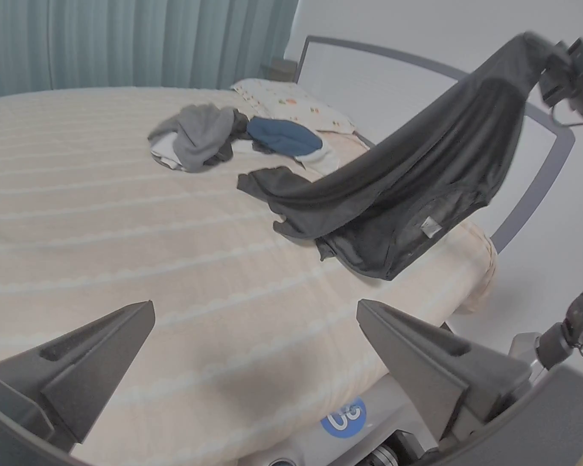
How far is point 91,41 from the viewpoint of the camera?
2.179 feet

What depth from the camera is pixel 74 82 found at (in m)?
0.772

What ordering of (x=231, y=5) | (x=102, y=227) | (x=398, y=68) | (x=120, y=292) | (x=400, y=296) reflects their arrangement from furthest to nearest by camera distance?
1. (x=231, y=5)
2. (x=398, y=68)
3. (x=400, y=296)
4. (x=102, y=227)
5. (x=120, y=292)

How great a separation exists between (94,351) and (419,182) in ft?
1.165

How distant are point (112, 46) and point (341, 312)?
173.6 centimetres

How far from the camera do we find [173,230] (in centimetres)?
33.0

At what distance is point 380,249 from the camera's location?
34.3cm

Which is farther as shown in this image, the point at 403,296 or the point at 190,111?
the point at 190,111

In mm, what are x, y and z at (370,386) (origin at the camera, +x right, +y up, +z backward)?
(111, -207, -270)

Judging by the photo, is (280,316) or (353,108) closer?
(280,316)

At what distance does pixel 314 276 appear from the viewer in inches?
14.27

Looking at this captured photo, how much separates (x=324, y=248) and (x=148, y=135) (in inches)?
21.18

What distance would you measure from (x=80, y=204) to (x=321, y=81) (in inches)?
51.72

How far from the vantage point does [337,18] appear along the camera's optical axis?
917 mm

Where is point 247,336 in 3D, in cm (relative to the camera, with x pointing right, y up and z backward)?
(-5.0, -12.9, -26.2)

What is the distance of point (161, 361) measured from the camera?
0.670ft

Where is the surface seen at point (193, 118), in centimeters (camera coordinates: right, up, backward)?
(-23.3, 27.7, -45.8)

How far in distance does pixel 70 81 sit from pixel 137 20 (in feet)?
1.957

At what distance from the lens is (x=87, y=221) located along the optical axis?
0.886ft

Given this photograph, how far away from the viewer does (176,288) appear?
10.61 inches

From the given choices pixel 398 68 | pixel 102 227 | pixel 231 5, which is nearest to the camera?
pixel 102 227

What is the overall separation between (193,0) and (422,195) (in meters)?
1.643
